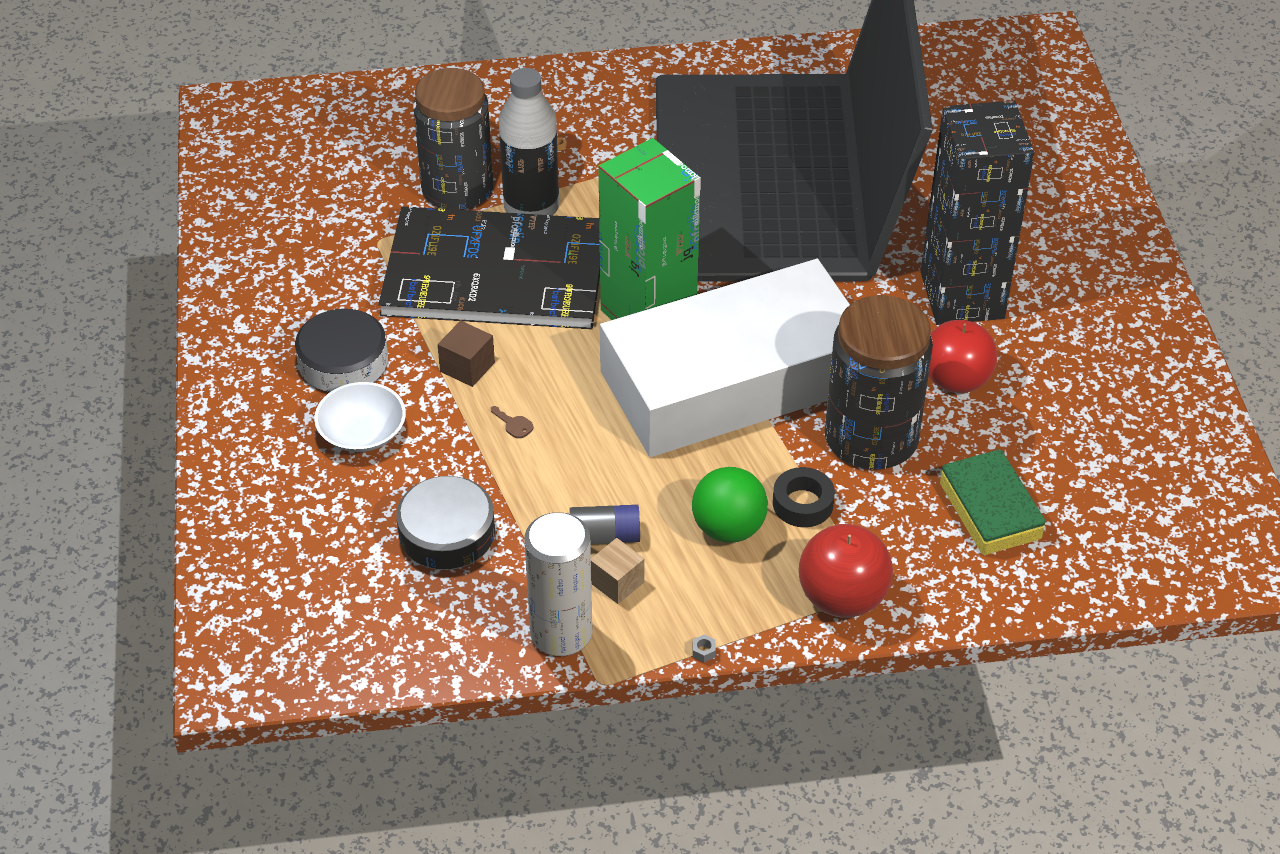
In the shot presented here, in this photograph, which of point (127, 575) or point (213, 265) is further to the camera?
point (127, 575)

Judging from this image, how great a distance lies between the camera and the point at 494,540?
6.322ft

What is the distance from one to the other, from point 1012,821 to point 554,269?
942 mm

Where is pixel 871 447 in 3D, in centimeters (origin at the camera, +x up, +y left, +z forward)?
(-1.8, -20.7, 195.4)

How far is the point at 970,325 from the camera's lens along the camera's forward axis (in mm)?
2019

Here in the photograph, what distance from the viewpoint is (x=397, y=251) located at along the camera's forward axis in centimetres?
215.1

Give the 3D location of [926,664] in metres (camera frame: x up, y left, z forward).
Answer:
(-0.203, -0.245, 1.862)

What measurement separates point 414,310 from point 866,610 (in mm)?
555

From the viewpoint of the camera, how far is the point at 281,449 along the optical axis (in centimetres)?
199.8

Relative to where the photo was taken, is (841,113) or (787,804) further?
(787,804)

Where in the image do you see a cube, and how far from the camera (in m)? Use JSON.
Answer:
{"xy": [466, 353], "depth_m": 2.027}

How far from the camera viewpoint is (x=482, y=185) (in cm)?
220.0

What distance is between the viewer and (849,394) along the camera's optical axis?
191.8 cm

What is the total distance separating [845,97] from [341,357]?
640 mm

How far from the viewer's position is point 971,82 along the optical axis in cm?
235.3

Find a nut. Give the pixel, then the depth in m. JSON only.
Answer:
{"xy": [707, 643], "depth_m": 1.845}

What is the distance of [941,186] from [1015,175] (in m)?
0.084

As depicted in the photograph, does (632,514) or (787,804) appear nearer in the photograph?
(632,514)

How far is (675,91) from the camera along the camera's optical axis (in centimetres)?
232.2
